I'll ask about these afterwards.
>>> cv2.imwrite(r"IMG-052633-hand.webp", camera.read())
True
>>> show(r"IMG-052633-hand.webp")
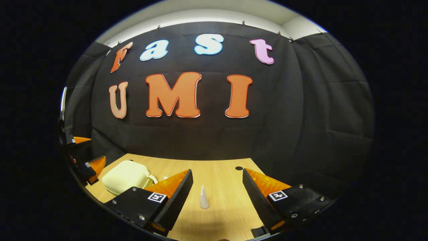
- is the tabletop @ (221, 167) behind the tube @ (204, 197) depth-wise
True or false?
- True.
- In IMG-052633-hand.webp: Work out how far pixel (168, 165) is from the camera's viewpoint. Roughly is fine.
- About 670 mm.
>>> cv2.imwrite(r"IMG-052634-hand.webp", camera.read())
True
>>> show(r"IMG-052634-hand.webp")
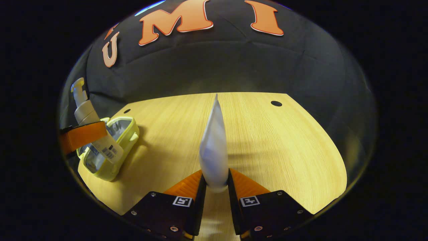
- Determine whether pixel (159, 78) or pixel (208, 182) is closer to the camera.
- It's pixel (208, 182).
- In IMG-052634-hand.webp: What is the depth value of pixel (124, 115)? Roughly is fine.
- That's 495 mm.
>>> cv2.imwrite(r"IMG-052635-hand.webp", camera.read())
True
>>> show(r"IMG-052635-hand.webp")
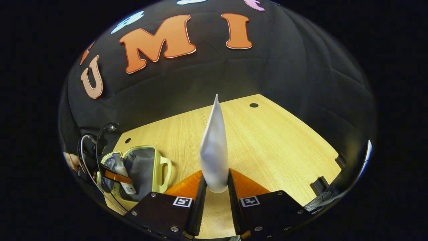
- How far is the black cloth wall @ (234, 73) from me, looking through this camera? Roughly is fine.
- About 565 mm.
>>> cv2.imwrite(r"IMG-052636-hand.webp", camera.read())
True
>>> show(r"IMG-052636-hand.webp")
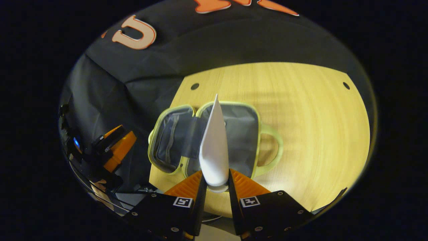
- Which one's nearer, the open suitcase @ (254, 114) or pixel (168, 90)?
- The open suitcase @ (254, 114) sits closer.
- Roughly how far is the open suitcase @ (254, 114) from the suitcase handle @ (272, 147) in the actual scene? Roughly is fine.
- I'd say 129 mm.
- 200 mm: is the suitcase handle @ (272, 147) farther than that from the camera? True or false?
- True.
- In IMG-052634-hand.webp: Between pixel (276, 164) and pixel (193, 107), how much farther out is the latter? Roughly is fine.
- It's 256 mm deeper.
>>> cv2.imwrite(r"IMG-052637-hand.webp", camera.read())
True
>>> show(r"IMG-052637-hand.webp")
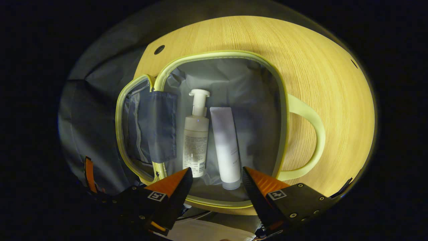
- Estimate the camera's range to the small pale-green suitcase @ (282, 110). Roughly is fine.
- 111 mm.
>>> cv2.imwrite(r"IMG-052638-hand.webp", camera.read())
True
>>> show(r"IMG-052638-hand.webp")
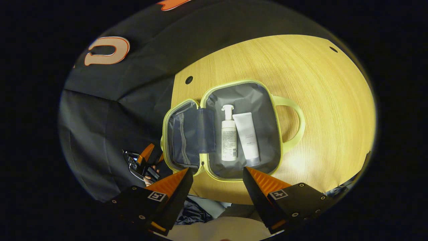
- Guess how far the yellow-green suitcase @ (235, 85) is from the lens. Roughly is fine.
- Maybe 300 mm.
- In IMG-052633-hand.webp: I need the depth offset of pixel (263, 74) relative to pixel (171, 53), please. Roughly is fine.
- Pixel (263, 74) sits 112 mm further back.
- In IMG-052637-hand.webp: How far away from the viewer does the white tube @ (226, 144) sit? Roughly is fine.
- Looks like 175 mm.
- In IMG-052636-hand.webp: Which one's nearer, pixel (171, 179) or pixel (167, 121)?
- Going with pixel (171, 179).
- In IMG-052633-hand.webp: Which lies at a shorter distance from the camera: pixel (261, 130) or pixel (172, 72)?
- Pixel (172, 72) is nearer the lens.
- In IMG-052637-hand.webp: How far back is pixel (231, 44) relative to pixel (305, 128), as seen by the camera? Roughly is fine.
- 41 mm, approximately.
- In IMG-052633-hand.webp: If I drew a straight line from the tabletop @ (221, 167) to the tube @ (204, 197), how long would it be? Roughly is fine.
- The distance is about 414 mm.
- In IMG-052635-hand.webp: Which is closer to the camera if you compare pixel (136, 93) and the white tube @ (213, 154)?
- The white tube @ (213, 154) is closer.
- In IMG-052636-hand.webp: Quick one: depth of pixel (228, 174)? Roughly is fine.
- I'd say 122 mm.
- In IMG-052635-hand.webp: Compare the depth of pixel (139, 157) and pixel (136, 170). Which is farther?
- Pixel (139, 157).
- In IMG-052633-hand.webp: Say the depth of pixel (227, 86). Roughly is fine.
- Estimated at 636 mm.
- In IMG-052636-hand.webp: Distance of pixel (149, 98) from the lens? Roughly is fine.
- Pixel (149, 98) sits about 686 mm away.
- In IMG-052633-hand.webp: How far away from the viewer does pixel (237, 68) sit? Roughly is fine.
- Looks like 605 mm.
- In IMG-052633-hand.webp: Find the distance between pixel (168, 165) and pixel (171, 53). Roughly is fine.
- Best guess: 875 mm.
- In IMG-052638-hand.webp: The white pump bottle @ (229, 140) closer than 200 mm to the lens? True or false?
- False.
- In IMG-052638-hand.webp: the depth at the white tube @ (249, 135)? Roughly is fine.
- Estimated at 280 mm.
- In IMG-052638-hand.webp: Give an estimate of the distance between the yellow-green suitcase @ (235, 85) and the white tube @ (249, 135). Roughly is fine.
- It comes to 171 mm.
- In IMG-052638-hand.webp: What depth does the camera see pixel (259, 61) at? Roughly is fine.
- Looks like 325 mm.
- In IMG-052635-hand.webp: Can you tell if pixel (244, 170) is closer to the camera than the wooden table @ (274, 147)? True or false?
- True.
